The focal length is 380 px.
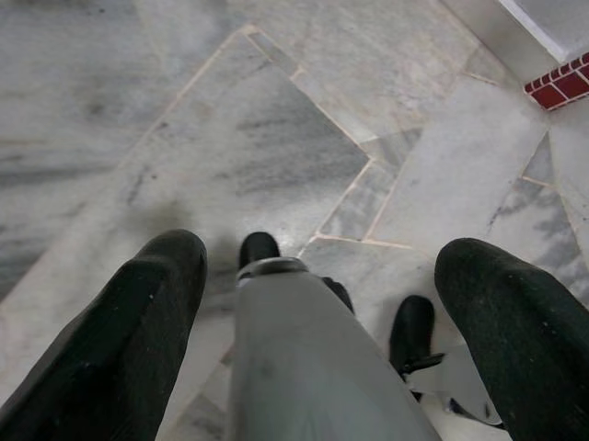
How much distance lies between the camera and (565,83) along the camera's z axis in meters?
0.65

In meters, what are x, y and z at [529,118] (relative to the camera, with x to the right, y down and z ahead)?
(0.445, -0.195, 0.720)

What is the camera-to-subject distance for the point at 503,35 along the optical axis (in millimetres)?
671

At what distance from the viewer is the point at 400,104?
0.67 meters

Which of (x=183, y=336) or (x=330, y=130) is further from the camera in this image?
(x=330, y=130)

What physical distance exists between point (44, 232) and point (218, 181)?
275mm

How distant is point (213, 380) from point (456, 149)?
1.916 feet

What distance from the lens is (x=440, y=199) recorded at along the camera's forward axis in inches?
26.50

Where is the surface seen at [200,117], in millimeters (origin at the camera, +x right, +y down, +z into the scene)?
(-163, -169, 613)

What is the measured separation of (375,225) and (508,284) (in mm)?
583

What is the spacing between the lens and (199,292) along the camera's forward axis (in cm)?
9.1

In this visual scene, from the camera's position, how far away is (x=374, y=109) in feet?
2.18

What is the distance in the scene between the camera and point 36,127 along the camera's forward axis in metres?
0.57

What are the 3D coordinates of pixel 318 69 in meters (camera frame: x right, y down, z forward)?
(0.034, -0.264, 0.653)

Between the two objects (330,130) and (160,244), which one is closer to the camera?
(160,244)

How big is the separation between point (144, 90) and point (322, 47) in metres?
0.31

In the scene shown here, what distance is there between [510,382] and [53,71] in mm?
719

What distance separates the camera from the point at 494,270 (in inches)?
3.11

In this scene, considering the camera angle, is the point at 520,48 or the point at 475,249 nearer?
the point at 475,249

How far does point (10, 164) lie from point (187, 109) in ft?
0.92

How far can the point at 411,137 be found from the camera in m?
0.67
